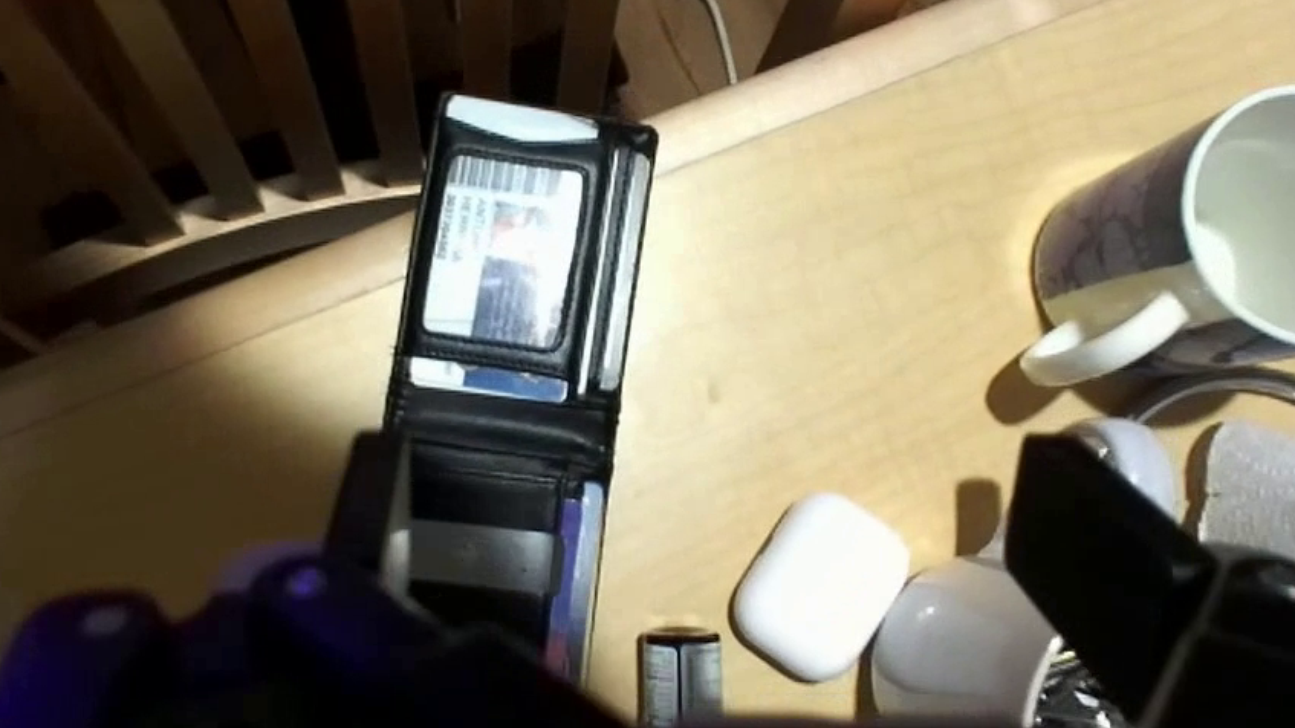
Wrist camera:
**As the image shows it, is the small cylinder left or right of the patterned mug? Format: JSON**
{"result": "left"}

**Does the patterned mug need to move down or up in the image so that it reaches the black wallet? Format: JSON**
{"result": "down"}

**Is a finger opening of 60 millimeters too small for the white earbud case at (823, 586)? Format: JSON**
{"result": false}

